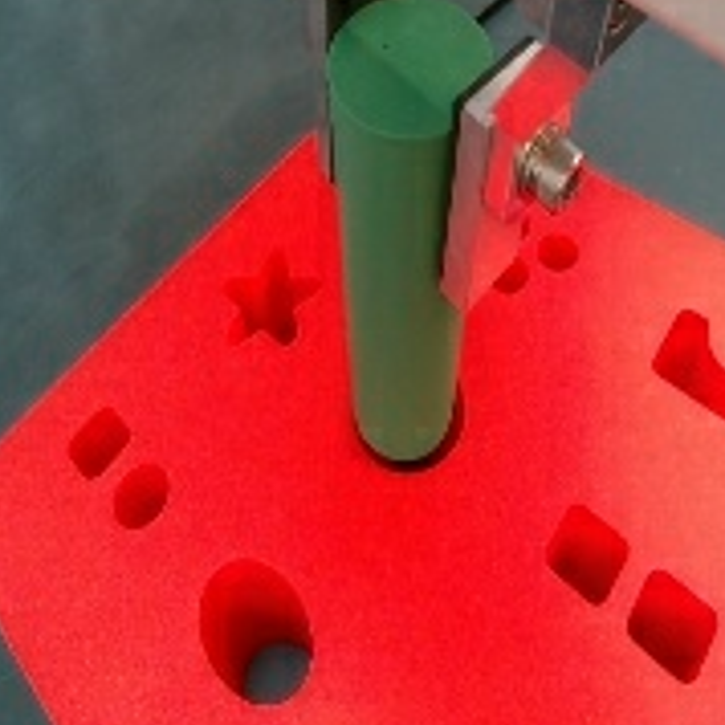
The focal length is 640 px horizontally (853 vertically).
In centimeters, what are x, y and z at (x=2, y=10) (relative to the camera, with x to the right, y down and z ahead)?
(-15.7, -11.5, 27.3)

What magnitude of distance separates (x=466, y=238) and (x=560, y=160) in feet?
0.073

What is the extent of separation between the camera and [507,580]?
177mm

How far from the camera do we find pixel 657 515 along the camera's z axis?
0.591 ft

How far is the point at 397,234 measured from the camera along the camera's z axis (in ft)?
0.428

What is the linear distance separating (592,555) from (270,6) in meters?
0.258

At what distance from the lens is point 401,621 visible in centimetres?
17.5

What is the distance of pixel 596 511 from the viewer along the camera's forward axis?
0.183 m

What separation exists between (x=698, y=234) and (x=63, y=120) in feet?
0.875

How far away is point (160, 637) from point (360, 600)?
5.7 cm

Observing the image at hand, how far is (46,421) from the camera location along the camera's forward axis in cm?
22.2

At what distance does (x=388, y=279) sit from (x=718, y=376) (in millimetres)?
128

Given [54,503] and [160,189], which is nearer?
[54,503]

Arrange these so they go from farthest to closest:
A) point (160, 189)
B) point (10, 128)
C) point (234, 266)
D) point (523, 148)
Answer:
point (160, 189) → point (10, 128) → point (234, 266) → point (523, 148)

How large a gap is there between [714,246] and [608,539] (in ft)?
0.324

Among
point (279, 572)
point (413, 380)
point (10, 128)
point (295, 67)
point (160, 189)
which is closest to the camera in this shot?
point (413, 380)

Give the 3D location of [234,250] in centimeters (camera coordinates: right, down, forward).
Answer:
(-5.1, -3.3, 25.3)

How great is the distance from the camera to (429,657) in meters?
0.170

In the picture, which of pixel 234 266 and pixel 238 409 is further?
pixel 234 266

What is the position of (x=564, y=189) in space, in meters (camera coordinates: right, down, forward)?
(0.035, -0.022, 0.109)

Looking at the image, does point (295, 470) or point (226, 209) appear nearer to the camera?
point (295, 470)

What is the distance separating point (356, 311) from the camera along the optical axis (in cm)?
15.6

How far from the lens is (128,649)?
0.180 meters
